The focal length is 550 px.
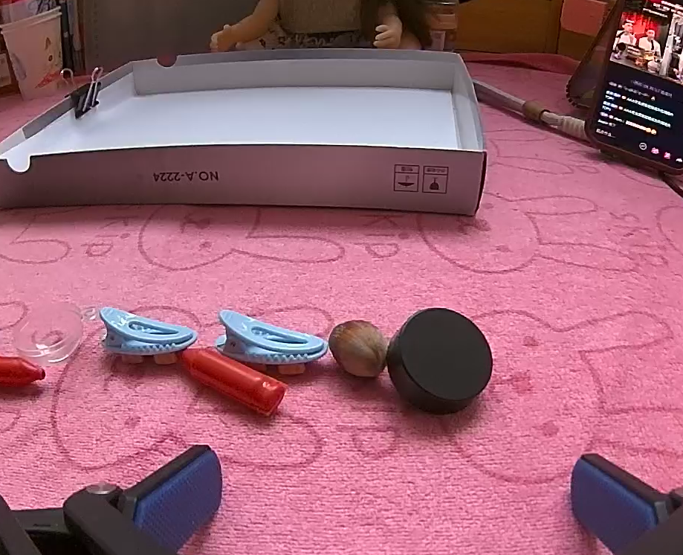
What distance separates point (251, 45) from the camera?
51.5cm

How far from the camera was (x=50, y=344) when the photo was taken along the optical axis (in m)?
0.206

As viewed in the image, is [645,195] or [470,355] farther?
[645,195]

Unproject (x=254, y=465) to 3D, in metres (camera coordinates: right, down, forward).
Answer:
(-0.027, 0.056, 0.161)

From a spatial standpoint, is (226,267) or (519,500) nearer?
(519,500)

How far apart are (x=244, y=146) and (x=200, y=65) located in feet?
0.823

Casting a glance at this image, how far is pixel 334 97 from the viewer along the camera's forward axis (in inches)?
17.34

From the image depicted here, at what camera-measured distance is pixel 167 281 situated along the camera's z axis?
241 mm

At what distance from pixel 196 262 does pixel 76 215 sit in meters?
0.101

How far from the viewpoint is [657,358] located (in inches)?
7.45

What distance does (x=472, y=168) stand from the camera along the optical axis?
262mm

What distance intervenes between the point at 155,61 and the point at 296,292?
0.359 metres

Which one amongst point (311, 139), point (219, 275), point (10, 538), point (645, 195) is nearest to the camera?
point (10, 538)

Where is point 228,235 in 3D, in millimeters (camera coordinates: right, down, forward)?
(-56, -21, 270)

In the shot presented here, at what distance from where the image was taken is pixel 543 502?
0.471 ft

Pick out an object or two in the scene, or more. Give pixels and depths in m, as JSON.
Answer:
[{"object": "white box", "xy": [258, 178], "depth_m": 0.279}, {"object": "lone puck", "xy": [441, 361], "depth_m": 0.171}, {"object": "nut", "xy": [359, 350], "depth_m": 0.181}]

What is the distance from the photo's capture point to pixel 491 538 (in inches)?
5.36

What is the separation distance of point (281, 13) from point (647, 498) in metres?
0.545
